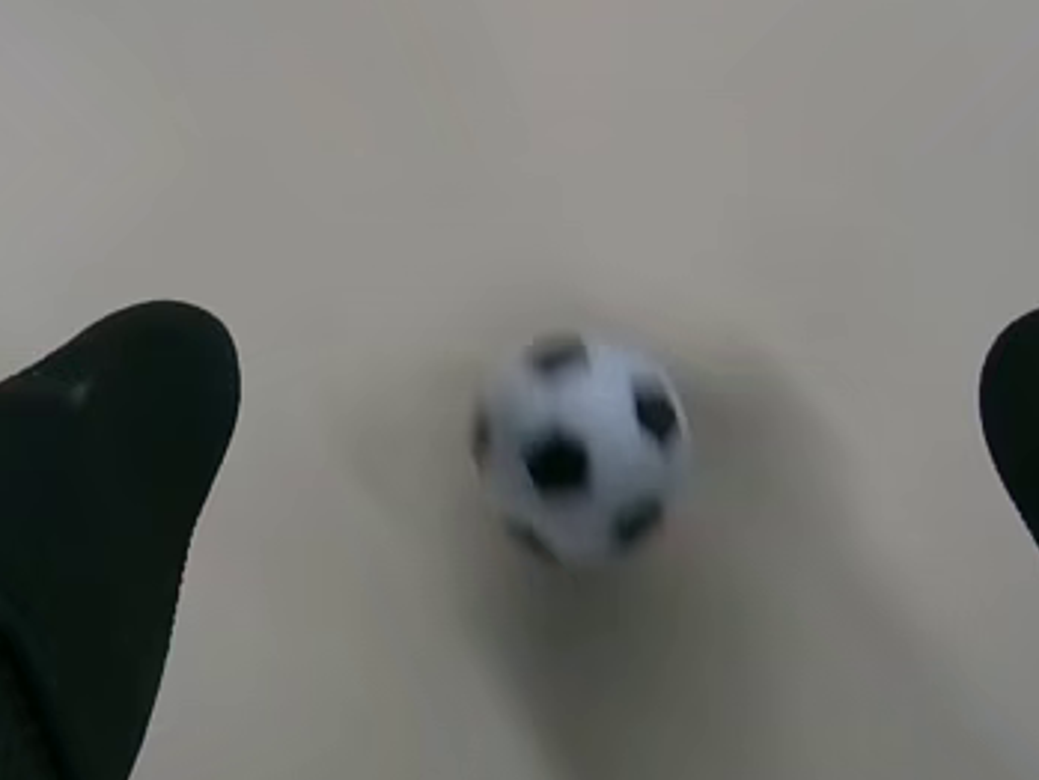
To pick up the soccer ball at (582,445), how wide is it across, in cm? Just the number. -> 2.2
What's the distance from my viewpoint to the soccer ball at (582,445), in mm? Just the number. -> 120
